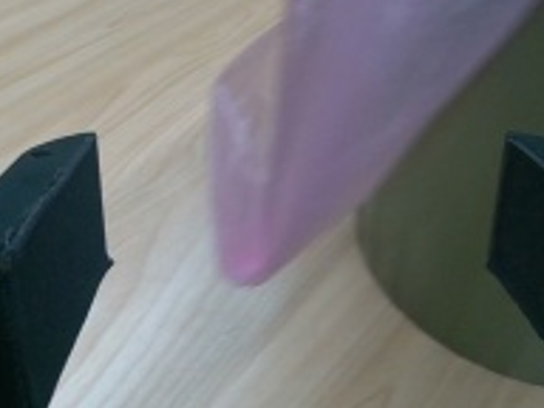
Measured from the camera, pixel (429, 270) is 9.5 in away.
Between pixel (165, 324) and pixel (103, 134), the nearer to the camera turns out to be pixel (165, 324).
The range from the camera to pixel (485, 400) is 9.7 in.
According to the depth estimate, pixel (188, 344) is 10.2 in from the camera.
